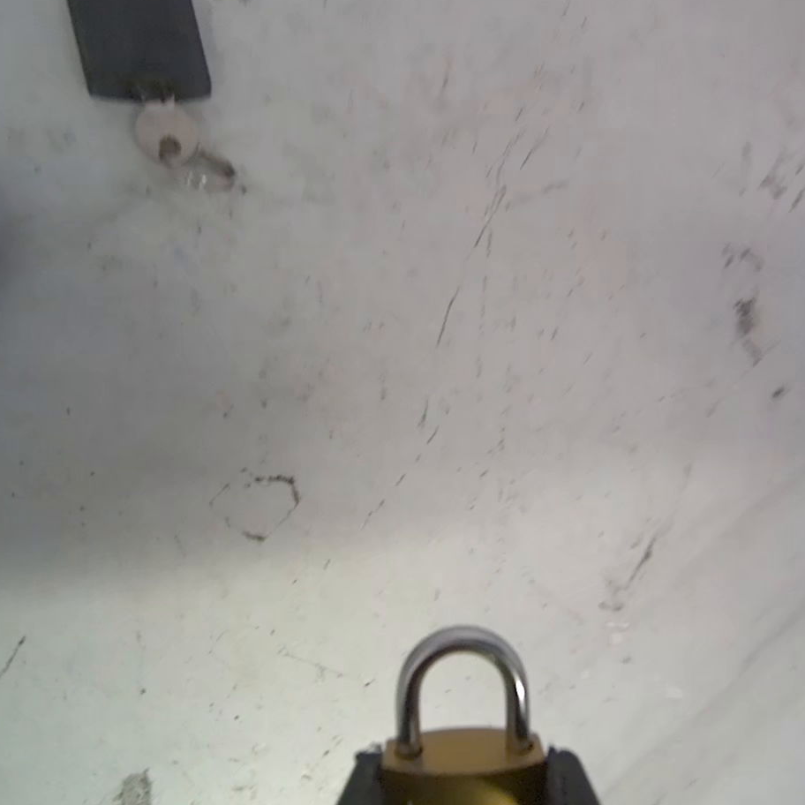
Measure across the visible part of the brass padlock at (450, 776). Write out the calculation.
Physical size ≈ 2.3 cm
Opposite edges: (380, 776), (544, 776)
Size in the image = 544 - 380 = 164 px
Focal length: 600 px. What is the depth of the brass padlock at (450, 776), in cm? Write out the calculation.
Depth = focal length × physical size / size in the image = 600 × 2.3 / 164 = 8.4 cm
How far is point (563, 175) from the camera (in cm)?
22.8
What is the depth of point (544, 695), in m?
0.217
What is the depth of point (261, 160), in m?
0.186
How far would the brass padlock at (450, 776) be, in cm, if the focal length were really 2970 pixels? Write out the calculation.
Depth = focal length × physical size / size in the image = 2970 × 2.3 / 164 = 41.7 cm
